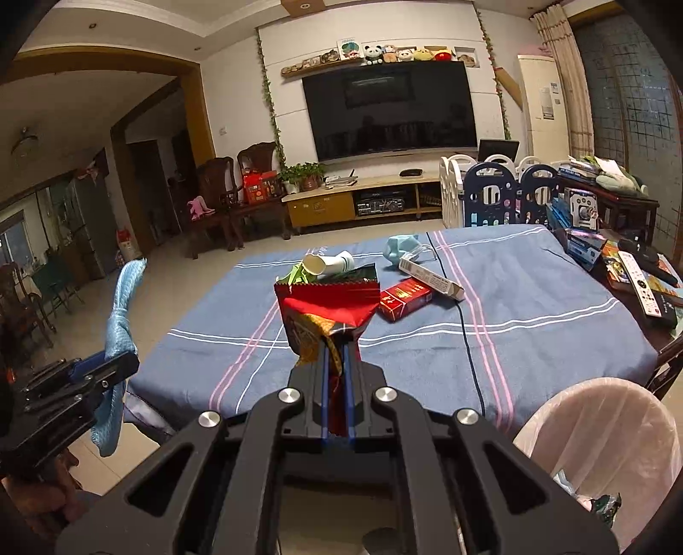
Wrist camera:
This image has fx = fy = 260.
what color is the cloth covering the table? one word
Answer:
Blue
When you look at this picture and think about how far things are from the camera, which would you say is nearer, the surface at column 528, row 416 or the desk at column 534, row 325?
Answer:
the surface at column 528, row 416
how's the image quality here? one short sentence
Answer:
It's reasonably clear and well lit, with strong wide-angle distortion and dark corners.
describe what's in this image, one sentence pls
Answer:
A gripper holds a crumpled snack wrapper in front of a cloth-covered table with some litter on it, in a living room with a wall-mounted TV and a lined trash bin at the lower right.
